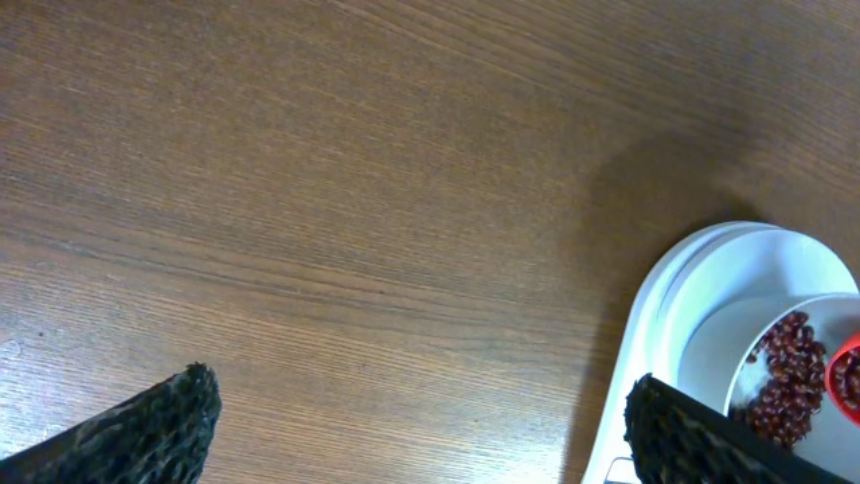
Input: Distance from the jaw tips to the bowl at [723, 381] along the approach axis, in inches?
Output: 4.0 inches
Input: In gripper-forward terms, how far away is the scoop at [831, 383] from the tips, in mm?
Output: 119 millimeters
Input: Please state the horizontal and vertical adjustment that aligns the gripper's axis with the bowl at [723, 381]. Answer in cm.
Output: right 15.3 centimeters, down 9.2 centimeters
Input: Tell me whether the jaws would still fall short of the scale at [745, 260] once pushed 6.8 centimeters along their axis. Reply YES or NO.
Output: YES
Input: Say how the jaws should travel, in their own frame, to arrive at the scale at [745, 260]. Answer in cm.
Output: right 18.5 centimeters, down 4.9 centimeters, forward 15.3 centimeters
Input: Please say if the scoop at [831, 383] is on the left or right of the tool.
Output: right
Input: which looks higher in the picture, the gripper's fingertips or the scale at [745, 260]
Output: the scale at [745, 260]
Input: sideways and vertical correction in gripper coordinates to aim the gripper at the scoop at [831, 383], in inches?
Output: right 9.2 inches, down 4.4 inches
